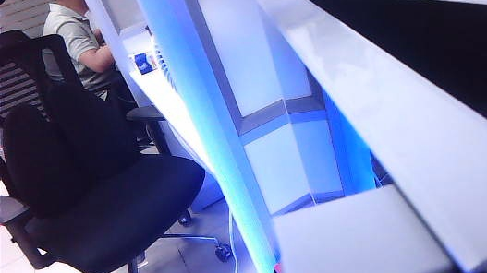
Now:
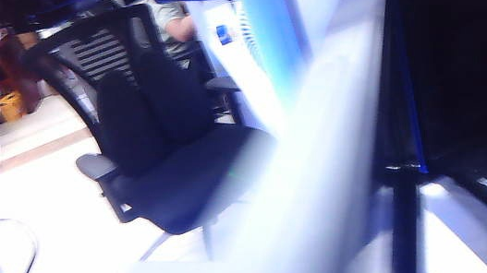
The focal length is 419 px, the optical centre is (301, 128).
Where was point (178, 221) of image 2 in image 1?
[103, 260]
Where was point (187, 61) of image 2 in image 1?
[104, 92]
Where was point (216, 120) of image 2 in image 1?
[140, 151]
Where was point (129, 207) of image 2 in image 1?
[45, 252]
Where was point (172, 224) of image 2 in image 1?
[96, 264]
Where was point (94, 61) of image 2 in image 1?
[1, 97]
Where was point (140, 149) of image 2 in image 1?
[56, 188]
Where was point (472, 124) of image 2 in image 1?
hidden
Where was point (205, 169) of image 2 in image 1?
[130, 203]
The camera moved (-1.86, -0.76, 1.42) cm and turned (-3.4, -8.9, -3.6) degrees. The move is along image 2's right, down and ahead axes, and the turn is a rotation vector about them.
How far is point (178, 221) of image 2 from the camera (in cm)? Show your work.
Same point in image 1: (103, 260)
Lens distortion: small
Corrected for the turn = (103, 260) rotated by (3.4, 8.9, 3.6) degrees = (174, 217)
Parallax in x = 174 - 178 = -4 px, too small to triangulate
Depth: about 120.7 cm
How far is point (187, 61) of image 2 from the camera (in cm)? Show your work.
Same point in image 1: (104, 92)
Lens distortion: small
Corrected for the turn = (104, 92) rotated by (3.4, 8.9, 3.6) degrees = (181, 60)
Parallax in x = 181 - 187 = -6 px, too small to triangulate
Depth: about 164.0 cm
